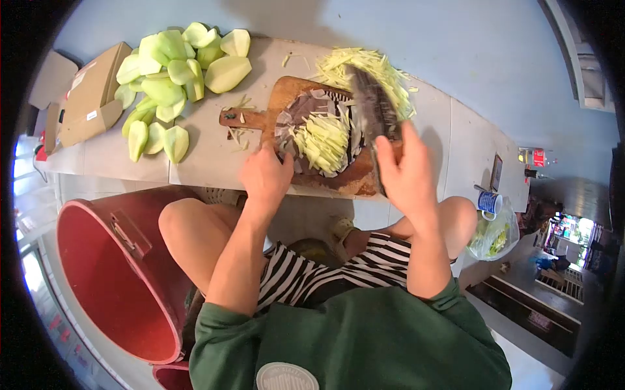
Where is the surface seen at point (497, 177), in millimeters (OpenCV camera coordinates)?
(821, -75, 653)

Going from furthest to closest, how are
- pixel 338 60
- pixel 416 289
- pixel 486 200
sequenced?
1. pixel 486 200
2. pixel 338 60
3. pixel 416 289

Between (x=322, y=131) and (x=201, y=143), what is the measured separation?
27.2 cm

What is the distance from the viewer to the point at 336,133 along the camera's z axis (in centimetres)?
39.8

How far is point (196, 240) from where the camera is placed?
0.840ft

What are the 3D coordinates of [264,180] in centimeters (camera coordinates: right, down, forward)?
(-9.2, -2.2, 31.7)

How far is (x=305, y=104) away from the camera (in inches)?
15.37

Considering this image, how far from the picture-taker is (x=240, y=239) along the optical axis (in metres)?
0.282

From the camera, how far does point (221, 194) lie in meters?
0.656

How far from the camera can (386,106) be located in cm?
21.0

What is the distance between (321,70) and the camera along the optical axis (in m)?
0.413

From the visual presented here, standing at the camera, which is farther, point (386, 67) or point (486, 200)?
point (486, 200)

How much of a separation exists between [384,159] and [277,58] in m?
0.364

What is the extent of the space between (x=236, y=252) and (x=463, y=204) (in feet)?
1.609

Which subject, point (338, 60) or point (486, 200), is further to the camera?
point (486, 200)

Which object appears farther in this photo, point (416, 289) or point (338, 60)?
point (338, 60)

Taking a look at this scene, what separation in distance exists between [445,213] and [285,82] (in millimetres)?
464

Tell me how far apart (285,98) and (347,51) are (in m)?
0.193

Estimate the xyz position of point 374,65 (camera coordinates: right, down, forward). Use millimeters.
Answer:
(128, -306, 392)

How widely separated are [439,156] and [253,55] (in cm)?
60.9

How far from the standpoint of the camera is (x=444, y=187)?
0.579 metres

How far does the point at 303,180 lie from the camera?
1.398 ft

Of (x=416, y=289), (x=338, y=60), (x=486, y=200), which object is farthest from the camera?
(x=486, y=200)
